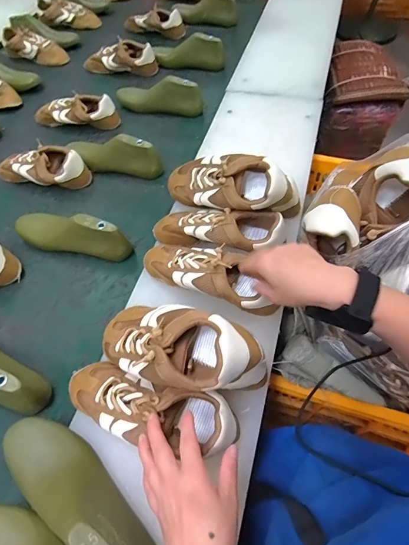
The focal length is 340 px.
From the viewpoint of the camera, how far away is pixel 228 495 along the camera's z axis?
316mm

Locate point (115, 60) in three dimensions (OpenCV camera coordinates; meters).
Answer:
(-0.264, -0.625, 1.018)

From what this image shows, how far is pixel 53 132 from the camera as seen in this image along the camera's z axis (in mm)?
914

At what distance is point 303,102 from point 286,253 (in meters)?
0.59

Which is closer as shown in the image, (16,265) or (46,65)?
(16,265)

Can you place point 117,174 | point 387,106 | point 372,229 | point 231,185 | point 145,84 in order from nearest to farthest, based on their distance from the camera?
point 372,229 → point 231,185 → point 117,174 → point 145,84 → point 387,106

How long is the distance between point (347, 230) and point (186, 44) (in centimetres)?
88.6

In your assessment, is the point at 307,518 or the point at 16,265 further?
the point at 16,265

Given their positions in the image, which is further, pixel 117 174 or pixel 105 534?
pixel 117 174

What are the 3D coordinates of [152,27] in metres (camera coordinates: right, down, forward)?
(-0.173, -0.816, 1.151)

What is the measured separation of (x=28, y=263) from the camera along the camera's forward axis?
2.212ft

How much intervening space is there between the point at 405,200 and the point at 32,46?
3.961 feet

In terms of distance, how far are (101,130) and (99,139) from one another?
2.4cm

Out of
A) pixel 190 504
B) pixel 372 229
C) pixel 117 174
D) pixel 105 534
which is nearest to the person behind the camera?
pixel 190 504

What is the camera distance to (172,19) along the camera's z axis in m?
1.12

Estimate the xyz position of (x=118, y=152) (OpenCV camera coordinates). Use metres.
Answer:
(-0.187, -0.262, 0.749)

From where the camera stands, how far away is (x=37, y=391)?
49.5cm

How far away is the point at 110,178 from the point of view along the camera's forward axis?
79.4cm

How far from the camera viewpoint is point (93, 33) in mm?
1276

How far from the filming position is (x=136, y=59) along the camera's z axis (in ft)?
3.27

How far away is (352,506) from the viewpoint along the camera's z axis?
0.36 metres

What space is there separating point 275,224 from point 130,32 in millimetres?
1129

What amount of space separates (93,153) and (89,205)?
0.12 metres
